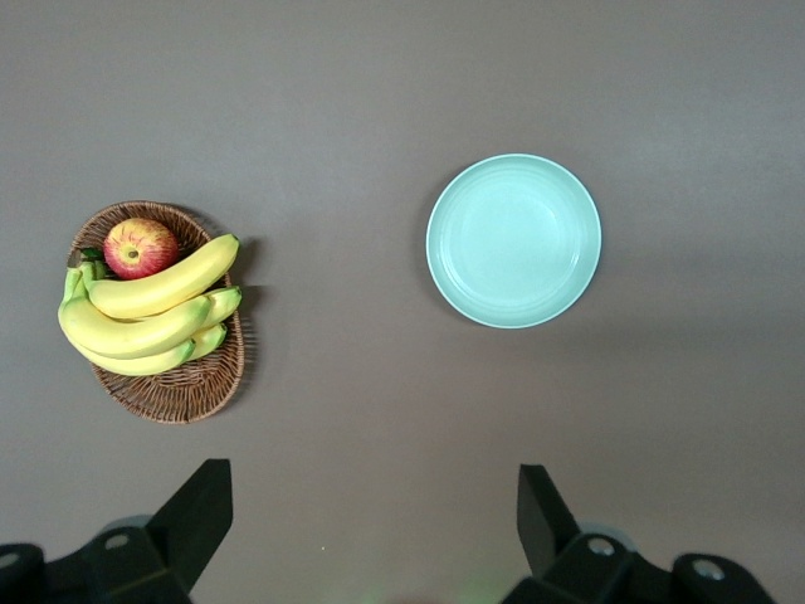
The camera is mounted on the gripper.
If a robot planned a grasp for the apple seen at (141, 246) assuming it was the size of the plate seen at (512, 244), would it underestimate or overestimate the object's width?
overestimate

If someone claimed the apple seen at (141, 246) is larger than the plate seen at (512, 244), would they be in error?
yes

